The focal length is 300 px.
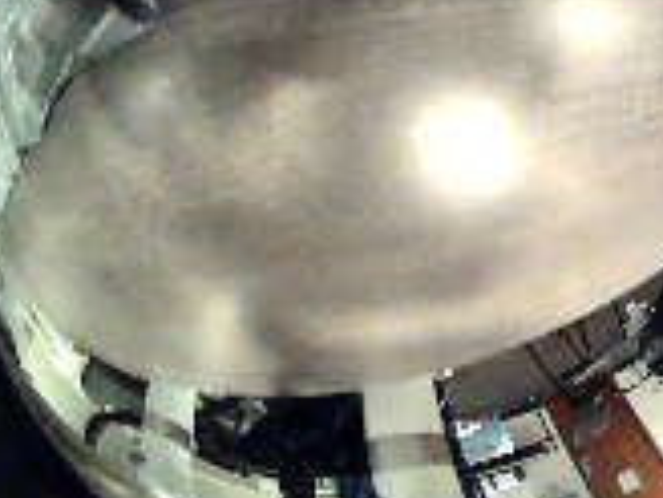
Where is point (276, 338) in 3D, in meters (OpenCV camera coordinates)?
(-0.046, 0.070, 0.265)

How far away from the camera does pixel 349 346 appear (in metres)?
0.26

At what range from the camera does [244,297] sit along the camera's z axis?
0.745 feet

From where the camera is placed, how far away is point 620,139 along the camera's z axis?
103 mm

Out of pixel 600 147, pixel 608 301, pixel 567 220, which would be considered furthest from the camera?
pixel 608 301

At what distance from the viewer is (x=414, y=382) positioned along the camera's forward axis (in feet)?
1.35

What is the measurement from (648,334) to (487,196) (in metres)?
3.10

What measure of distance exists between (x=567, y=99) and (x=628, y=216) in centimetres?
12.1

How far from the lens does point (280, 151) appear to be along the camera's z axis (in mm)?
137

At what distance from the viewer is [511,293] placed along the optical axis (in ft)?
0.67

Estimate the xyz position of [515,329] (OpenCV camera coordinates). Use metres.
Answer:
(0.148, 0.083, 0.248)

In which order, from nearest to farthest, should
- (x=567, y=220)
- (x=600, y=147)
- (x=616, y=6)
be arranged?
(x=616, y=6), (x=600, y=147), (x=567, y=220)

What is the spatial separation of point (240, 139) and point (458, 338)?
21.7 centimetres

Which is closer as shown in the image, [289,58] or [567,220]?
[289,58]

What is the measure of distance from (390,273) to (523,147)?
10.7 cm

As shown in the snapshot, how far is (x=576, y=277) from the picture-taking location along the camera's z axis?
7.63 inches

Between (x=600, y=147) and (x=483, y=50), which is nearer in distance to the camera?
(x=483, y=50)

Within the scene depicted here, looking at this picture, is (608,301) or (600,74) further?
(608,301)

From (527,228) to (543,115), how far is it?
75 millimetres

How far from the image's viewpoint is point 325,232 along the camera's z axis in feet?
0.56

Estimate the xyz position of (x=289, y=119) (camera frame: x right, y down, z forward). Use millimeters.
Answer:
(-20, -50, 125)

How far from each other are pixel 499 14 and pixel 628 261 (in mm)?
240

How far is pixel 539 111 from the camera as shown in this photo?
101 mm
